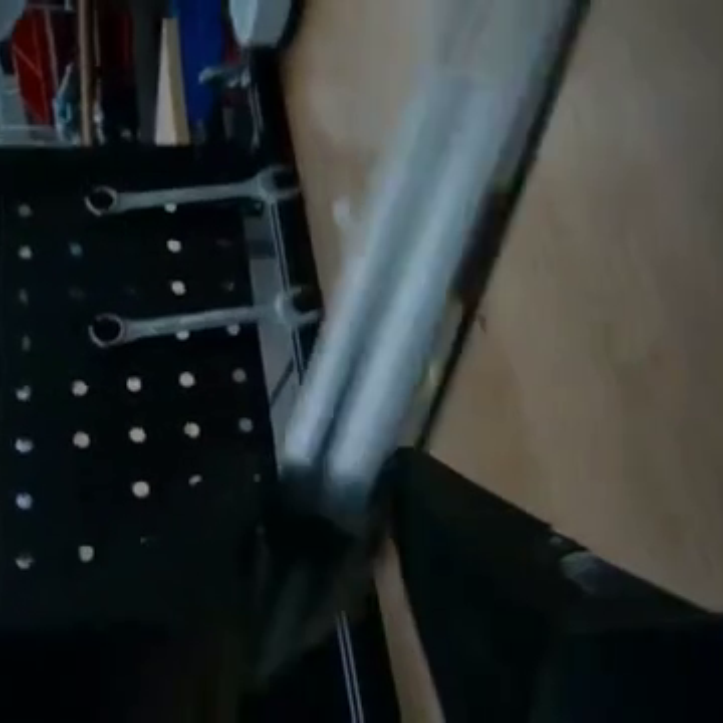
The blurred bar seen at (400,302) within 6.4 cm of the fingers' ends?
yes
